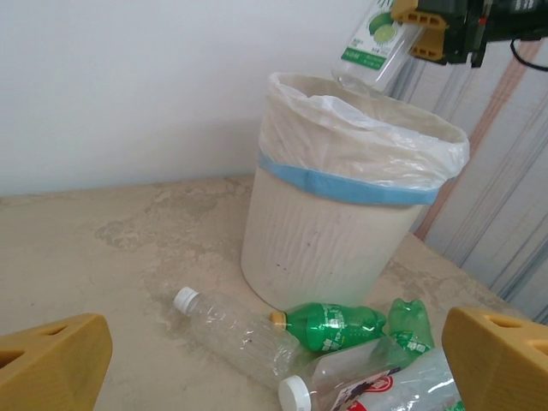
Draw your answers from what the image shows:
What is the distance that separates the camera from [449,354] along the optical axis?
0.09 metres

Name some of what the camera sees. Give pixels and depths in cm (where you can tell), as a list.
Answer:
- bin [342,248]: 41.1 cm
- red-labelled clear bottle [368,390]
- table [103,257]: 49.9 cm
- translucent liner bag [360,145]: 33.1 cm
- clear white-capped bottle [231,330]
- blue tape band [342,181]

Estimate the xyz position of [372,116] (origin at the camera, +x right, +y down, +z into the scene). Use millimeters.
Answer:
(172, -145, 558)

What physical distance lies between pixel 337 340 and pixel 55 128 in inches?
22.43

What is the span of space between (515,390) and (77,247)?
1.822 ft

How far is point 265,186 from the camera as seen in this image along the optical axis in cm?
43.8

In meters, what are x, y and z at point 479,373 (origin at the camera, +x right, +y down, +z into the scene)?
(0.049, 0.040, 0.078)

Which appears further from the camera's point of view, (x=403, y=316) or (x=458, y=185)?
(x=458, y=185)

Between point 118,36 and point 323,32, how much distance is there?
17.30 inches

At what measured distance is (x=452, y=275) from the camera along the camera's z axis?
0.69 m

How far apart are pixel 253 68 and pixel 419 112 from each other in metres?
0.37

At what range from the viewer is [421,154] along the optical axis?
0.33 meters

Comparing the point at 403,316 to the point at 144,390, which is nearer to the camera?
the point at 144,390

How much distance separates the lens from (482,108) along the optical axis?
0.72 meters

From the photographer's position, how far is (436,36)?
0.38 metres

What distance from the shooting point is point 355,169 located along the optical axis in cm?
34.9

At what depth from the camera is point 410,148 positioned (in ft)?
1.08
